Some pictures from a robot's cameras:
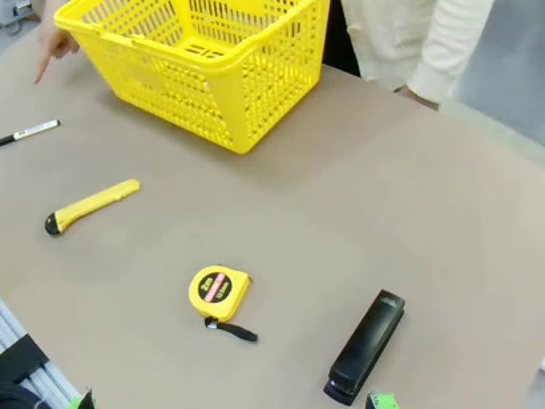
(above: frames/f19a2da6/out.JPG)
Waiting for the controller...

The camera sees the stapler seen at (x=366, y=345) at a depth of 441mm.
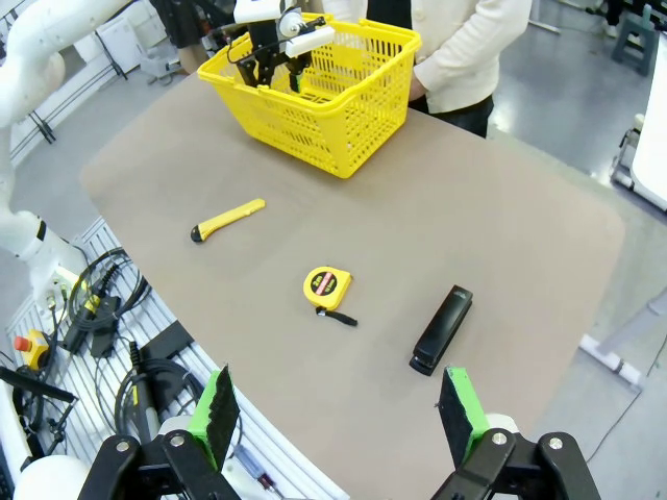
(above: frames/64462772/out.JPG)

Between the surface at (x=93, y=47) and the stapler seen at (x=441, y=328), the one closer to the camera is the stapler seen at (x=441, y=328).
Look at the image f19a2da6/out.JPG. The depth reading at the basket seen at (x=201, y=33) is 825mm.
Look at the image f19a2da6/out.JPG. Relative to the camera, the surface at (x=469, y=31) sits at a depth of 644mm.
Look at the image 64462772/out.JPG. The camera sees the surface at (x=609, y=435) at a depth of 1045mm.
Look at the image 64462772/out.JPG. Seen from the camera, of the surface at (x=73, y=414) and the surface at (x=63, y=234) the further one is the surface at (x=63, y=234).
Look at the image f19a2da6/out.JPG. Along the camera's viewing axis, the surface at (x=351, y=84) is 724mm out.
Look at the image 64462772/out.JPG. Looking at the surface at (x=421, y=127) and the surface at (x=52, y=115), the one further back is the surface at (x=52, y=115).
